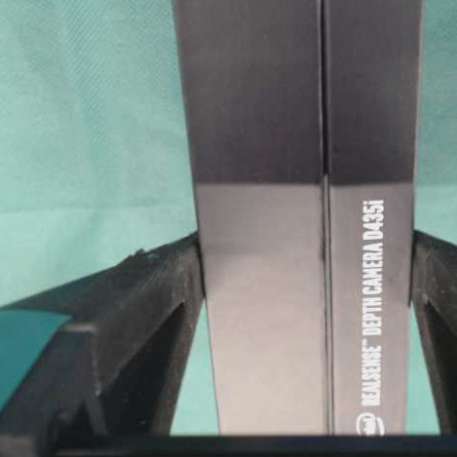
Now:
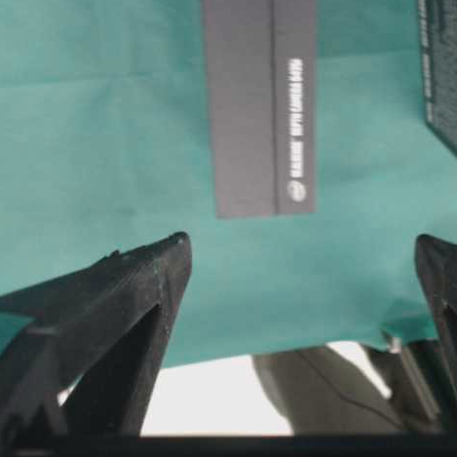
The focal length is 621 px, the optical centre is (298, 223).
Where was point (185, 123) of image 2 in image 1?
hidden
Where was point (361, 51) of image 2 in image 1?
out of view
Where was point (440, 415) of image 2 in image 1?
out of view
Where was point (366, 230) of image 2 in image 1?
out of view
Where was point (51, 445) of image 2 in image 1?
on the gripper
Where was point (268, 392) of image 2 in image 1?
out of view
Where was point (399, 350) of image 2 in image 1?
out of view
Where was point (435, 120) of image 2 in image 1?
out of view
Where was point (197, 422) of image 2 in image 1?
out of view
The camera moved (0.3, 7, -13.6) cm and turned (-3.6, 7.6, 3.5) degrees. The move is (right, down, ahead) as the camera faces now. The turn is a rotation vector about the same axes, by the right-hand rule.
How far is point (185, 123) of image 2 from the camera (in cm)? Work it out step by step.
Match in image 1: hidden, so can't triangulate
Depth by eye ~ 39.3 cm
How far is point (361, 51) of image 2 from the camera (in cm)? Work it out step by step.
Match in image 1: out of view, so can't triangulate
Depth by eye ~ 39.2 cm
